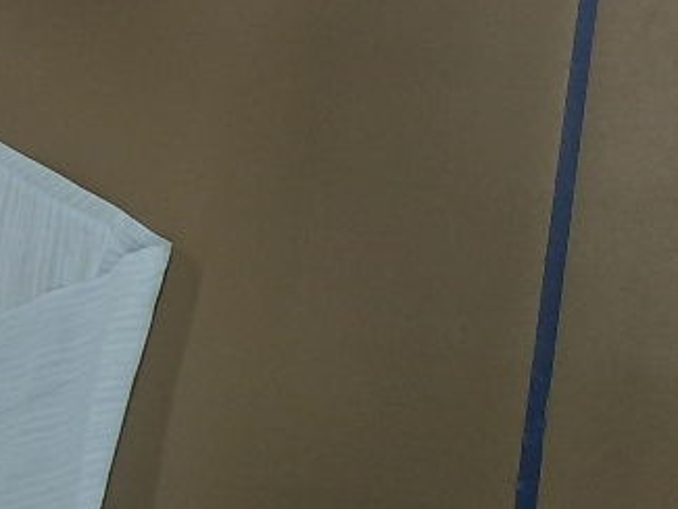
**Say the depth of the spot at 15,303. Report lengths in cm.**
51.8 centimetres.

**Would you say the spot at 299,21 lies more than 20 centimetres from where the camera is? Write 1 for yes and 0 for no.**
1

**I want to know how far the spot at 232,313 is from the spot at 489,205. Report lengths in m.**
0.143 metres.

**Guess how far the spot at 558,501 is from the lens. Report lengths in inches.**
17.2 inches.

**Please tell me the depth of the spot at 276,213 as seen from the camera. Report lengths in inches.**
20.1 inches.

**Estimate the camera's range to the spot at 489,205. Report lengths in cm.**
49.3 centimetres.

